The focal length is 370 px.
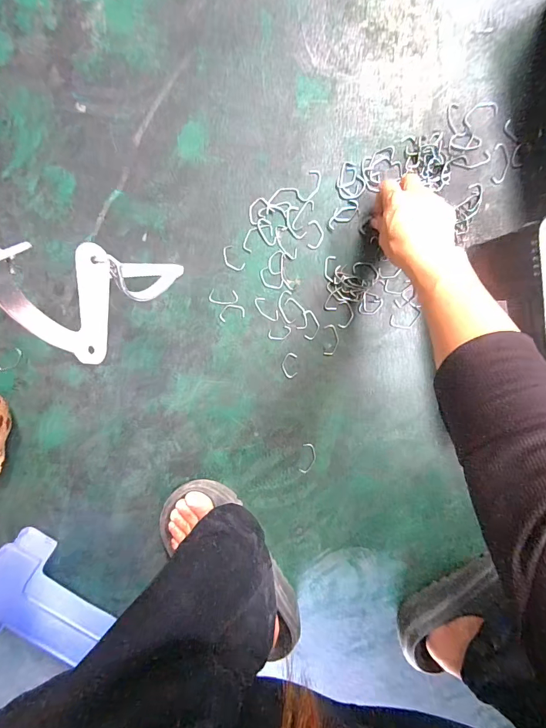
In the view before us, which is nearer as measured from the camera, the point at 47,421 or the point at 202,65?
the point at 202,65

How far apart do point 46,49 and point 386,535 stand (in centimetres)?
71.1

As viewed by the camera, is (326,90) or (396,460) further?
(396,460)

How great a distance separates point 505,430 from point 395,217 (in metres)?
0.231

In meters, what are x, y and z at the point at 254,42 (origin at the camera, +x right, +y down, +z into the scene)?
(-0.020, -0.353, 0.403)

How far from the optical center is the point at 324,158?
0.425 metres

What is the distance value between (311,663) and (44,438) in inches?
18.82

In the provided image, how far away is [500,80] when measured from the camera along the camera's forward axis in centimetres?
41.5

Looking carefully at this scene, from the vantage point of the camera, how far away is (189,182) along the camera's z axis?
42.6 centimetres

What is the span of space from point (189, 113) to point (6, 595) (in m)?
0.572

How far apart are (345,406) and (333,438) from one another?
0.044 meters

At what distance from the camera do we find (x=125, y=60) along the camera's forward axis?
1.339 ft

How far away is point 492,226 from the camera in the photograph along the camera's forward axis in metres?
0.436

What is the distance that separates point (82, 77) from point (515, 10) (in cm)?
48.5

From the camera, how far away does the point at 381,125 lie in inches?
16.49

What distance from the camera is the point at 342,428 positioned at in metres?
0.472

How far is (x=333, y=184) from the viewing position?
16.88 inches

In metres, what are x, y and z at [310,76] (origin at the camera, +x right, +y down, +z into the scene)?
(0.042, -0.322, 0.411)

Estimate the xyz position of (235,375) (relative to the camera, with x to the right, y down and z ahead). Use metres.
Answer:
(-0.047, 0.014, 0.462)

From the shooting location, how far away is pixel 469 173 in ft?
1.400

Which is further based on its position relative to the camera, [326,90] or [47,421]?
[47,421]
